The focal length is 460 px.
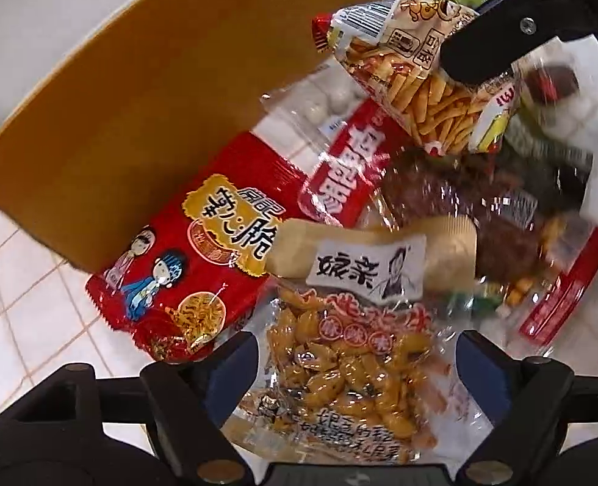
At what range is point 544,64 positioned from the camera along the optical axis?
0.683ft

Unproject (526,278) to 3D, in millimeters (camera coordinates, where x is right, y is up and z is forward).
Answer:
(93, -15, 170)

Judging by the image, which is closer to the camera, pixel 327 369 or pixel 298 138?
pixel 327 369

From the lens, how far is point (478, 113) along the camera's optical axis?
0.484 ft

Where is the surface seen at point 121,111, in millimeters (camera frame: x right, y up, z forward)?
(-79, 56, 184)

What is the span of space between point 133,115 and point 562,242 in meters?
0.195

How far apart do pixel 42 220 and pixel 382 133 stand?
6.23 inches

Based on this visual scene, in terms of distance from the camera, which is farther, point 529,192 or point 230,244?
point 230,244

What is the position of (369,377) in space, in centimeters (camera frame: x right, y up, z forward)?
(2.5, -4.8, 15.8)

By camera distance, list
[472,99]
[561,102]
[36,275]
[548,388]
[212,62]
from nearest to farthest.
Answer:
[548,388]
[472,99]
[212,62]
[561,102]
[36,275]

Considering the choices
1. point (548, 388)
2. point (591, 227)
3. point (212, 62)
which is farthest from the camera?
point (212, 62)

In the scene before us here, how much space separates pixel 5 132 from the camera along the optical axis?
14.6 centimetres

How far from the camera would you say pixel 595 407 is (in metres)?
0.079

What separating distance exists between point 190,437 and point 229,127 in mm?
202

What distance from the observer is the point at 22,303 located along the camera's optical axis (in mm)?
251

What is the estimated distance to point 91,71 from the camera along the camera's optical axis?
0.161 m

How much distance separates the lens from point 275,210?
0.707 ft

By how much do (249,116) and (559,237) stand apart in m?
0.178

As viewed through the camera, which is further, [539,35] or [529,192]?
[529,192]

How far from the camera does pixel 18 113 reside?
146 millimetres

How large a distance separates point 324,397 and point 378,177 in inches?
3.69

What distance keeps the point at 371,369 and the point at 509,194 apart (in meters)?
0.094

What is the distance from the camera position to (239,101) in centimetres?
24.1
